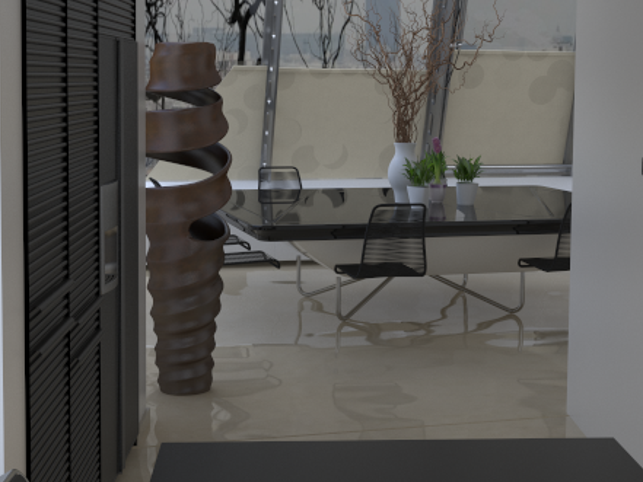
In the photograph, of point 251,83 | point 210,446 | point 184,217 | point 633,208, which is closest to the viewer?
point 210,446

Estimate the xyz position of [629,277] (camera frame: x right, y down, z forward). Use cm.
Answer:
(125, 15, 523)

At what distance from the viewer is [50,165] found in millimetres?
3856

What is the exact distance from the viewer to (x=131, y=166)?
5531 millimetres

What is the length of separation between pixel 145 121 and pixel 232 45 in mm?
5210

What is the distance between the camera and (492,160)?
12.2 metres

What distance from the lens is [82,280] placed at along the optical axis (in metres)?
4.44

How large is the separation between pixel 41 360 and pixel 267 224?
4126mm

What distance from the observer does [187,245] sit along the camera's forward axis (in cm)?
661

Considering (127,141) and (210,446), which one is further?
(127,141)

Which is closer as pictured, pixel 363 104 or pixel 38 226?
pixel 38 226

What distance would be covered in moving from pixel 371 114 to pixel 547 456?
358 inches

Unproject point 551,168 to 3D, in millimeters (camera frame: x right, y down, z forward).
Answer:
(2213, -700, 12314)

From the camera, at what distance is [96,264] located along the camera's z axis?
4.70 m

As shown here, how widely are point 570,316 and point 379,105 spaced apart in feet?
18.5

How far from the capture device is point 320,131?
11661 millimetres

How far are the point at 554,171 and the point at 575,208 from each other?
20.3 ft

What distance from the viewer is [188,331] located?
671 cm

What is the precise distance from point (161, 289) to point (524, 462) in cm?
415

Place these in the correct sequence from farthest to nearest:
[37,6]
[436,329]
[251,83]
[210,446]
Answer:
[251,83], [436,329], [37,6], [210,446]

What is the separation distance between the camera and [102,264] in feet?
15.7

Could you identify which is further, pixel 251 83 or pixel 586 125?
pixel 251 83

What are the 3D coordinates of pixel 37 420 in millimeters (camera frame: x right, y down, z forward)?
(-803, 506, 3725)
